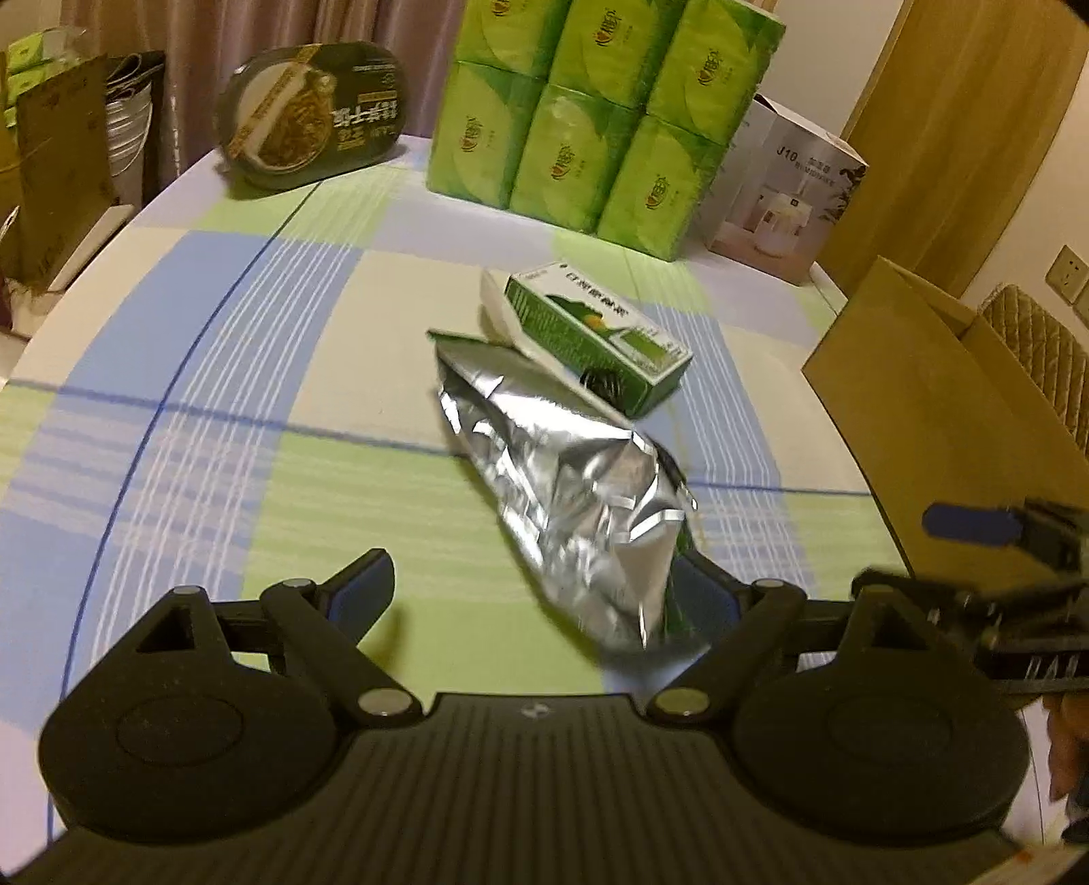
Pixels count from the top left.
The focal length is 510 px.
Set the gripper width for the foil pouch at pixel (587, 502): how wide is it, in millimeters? Best guess: 69 millimeters.
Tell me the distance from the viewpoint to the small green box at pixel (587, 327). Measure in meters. 0.293 meters.
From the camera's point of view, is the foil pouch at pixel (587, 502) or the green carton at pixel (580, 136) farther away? The green carton, I'd say.
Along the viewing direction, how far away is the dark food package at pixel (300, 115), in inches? It's about 13.2 inches away.
